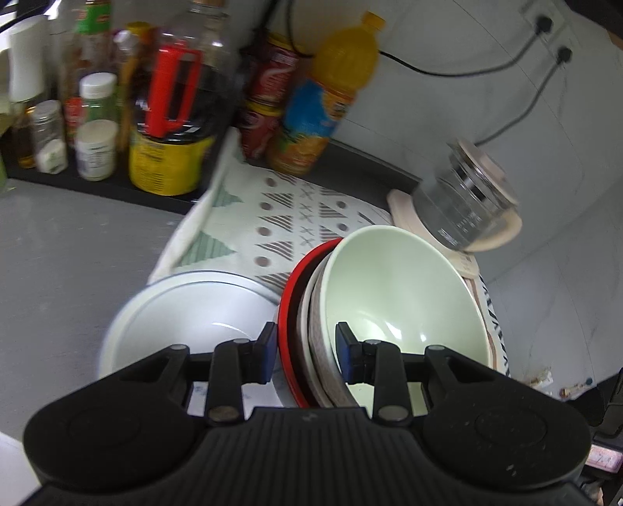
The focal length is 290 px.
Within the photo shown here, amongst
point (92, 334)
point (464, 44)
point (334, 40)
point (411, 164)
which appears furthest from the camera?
point (411, 164)

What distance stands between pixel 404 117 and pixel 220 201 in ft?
1.146

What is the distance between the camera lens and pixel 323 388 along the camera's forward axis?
128mm

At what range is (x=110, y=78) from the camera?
0.202m

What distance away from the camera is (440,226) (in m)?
0.434

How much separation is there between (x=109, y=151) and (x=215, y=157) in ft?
0.466

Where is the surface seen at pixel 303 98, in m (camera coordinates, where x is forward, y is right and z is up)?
(0.347, -0.007, 0.217)

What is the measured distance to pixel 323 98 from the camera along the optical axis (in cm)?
33.4

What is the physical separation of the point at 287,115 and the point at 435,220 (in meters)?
0.281

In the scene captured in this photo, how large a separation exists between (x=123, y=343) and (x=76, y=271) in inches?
4.28

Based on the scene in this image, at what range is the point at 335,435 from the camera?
5.3 cm

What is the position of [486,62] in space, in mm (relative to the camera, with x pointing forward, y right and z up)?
(337, 304, 336)

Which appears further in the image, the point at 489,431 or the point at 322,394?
the point at 322,394

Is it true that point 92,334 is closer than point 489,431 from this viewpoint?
No

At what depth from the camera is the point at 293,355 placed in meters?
0.137

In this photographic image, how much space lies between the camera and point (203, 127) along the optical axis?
0.252 metres

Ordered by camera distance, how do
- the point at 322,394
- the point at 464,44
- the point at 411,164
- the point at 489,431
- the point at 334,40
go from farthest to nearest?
the point at 411,164
the point at 464,44
the point at 334,40
the point at 322,394
the point at 489,431

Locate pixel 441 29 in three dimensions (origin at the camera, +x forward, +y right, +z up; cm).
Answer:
(30.2, 20.4, 35.2)

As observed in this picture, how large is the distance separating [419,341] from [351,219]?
26.8 cm

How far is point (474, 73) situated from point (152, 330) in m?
0.576

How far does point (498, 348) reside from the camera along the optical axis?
1.503 ft

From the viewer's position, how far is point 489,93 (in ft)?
1.276
